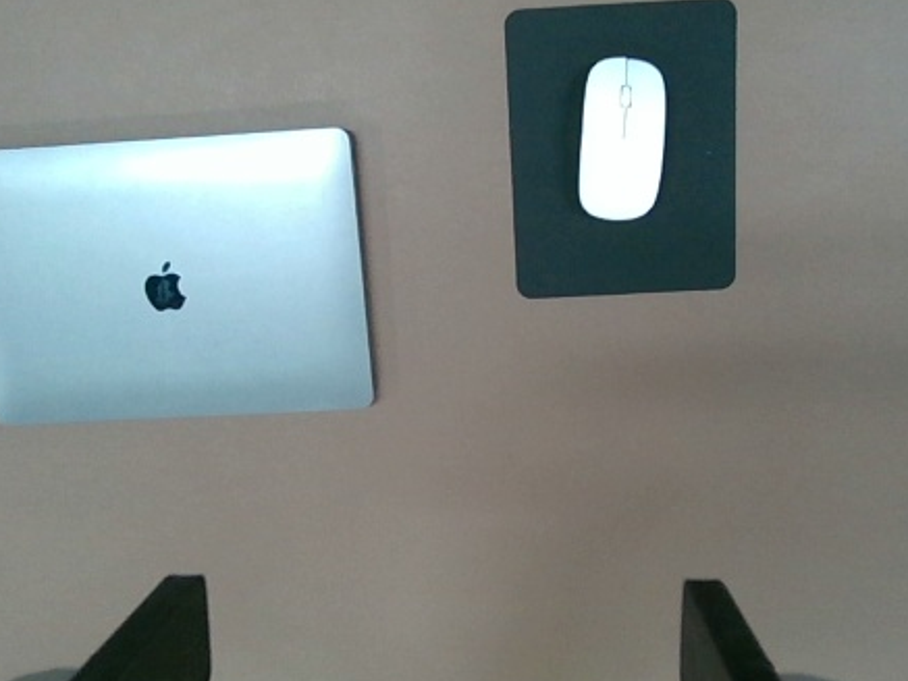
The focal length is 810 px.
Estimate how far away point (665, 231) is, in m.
0.601
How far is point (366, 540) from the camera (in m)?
0.655
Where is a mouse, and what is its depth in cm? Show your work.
Location: (624, 88)
Opposite edges: (617, 221), (627, 57)
Size in pixels = sqrt((627 - 617)**2 + (221 - 57)**2) = 164 px
True size ~ 11.4 cm
Distance from the camera = focal length * true size / size in pixels = 810 * 11.4 / 164 = 56.3 cm
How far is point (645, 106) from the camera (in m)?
0.560
